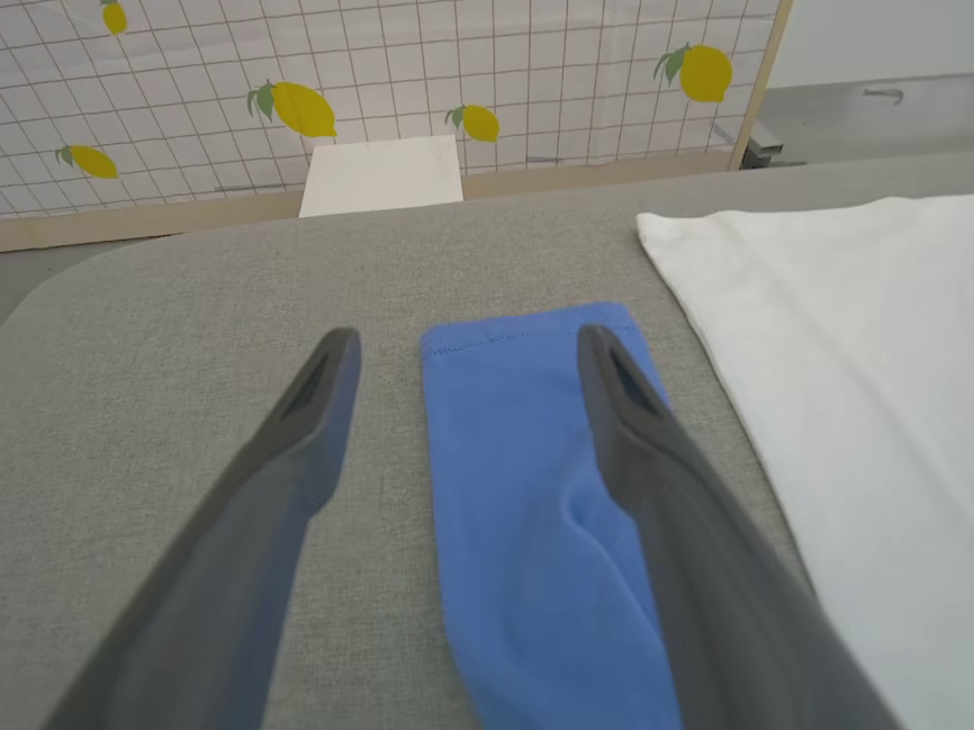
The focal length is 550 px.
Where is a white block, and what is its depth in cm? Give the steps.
Position in the image: (382, 176)
Opposite edges: (306, 182), (458, 168)
Apparent size = √((458 − 306)² + (182 − 168)²) = 153 px
Actual size ≈ 21.5 cm
Depth = focal length × actual size / apparent size = 550 × 21.5 / 153 = 77.3 cm
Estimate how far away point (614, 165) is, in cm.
89.1
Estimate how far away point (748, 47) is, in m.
0.763
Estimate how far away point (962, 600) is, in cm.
17.3
